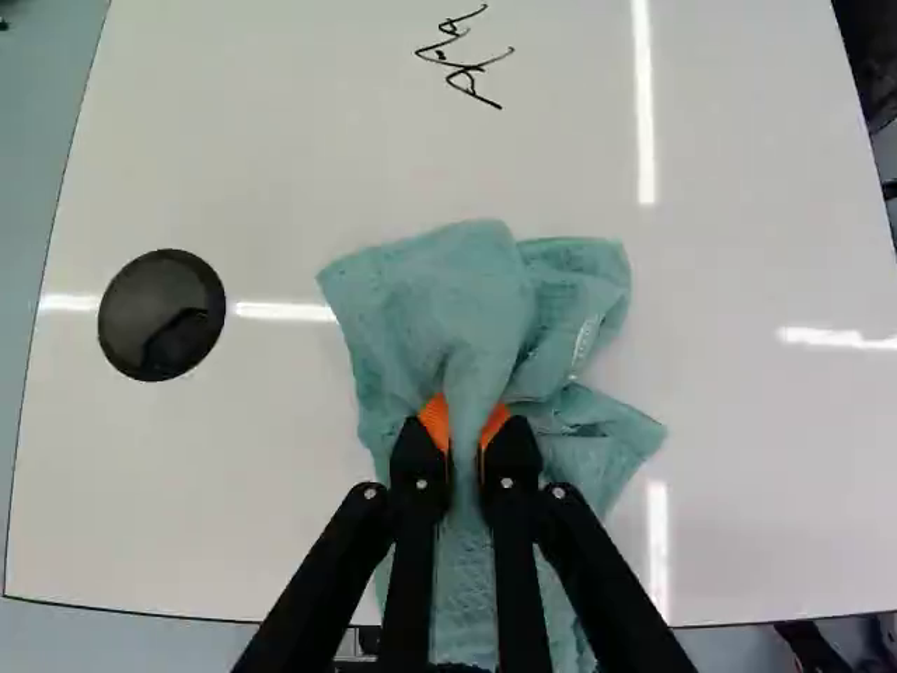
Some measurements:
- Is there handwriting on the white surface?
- Yes, there is.
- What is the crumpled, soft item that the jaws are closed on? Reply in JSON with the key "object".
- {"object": "cloth"}
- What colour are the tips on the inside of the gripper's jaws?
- Orange
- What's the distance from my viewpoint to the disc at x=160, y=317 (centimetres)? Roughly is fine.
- 22 cm.
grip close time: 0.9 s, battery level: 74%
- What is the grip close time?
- The grip close time is 0.9 s.
